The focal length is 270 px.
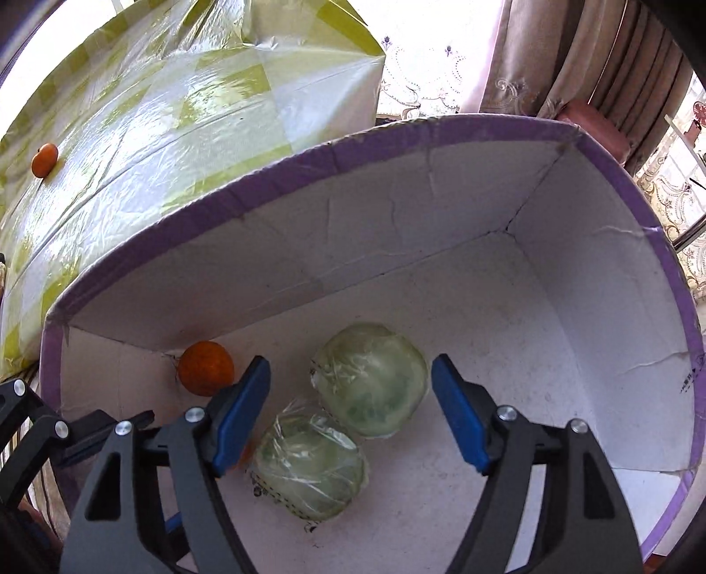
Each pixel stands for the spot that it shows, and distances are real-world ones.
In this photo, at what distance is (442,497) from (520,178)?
0.678 feet

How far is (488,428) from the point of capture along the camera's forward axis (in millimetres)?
66

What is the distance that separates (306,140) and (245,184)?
1.15 inches

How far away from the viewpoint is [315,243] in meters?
0.12

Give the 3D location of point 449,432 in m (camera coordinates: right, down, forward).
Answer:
(0.062, 0.090, 0.148)

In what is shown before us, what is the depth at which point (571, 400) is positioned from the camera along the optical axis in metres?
0.14

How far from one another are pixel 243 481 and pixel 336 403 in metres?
0.10

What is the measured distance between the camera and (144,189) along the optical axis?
90mm

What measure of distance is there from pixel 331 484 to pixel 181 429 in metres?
0.08

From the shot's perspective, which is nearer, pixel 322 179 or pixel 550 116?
pixel 322 179

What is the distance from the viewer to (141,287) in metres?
0.09

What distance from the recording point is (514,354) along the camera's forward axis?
0.535 feet

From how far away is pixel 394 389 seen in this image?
129 mm

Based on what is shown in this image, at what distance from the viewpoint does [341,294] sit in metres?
0.18

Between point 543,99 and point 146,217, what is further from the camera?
point 543,99

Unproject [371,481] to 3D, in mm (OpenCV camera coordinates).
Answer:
(12, 119, 140)

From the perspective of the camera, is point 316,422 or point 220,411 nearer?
point 220,411
